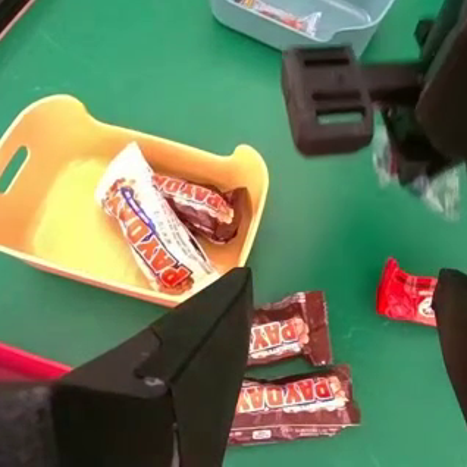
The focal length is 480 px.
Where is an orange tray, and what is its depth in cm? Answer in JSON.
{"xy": [38, 219], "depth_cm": 31.0}
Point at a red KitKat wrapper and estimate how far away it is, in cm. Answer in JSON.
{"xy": [404, 290], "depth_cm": 30.2}
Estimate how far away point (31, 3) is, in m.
0.398
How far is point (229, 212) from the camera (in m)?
0.312
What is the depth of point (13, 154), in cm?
28.2
